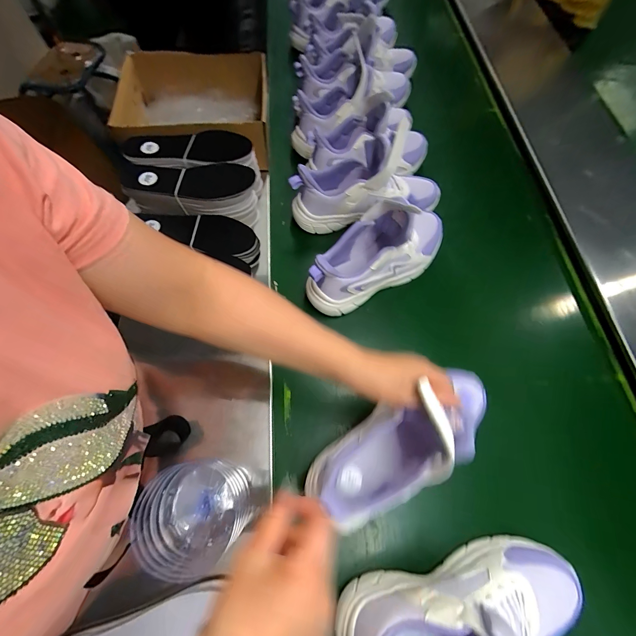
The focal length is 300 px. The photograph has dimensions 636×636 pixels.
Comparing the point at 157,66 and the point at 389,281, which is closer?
the point at 389,281

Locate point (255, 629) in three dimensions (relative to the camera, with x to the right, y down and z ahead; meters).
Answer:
(-0.035, 0.174, 0.168)

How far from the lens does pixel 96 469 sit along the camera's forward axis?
0.647 ft

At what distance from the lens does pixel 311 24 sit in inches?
25.74

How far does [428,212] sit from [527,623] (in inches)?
21.87

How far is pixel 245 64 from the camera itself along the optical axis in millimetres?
606

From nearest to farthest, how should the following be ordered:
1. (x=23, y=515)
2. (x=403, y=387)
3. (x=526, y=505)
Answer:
(x=23, y=515)
(x=403, y=387)
(x=526, y=505)

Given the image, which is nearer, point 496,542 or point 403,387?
point 403,387

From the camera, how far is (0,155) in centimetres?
15.1

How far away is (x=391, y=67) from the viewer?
2.273 ft

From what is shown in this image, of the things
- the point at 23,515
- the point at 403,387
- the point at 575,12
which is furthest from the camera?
the point at 575,12

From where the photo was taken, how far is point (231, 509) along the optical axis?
1.233ft

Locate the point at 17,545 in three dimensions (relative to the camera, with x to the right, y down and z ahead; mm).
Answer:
(-159, 121, 158)

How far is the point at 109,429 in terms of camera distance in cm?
20.3

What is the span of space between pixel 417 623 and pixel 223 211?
22.68 inches

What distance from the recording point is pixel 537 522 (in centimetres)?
41.2

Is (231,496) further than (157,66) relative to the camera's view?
No

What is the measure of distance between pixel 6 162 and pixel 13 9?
1.95 metres

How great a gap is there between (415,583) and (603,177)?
32.94 inches

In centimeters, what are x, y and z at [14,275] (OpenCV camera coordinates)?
(-15.6, -2.2, 15.4)

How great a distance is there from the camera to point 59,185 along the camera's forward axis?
7.09 inches

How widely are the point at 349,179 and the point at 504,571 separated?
0.60m

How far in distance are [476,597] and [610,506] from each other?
237 millimetres
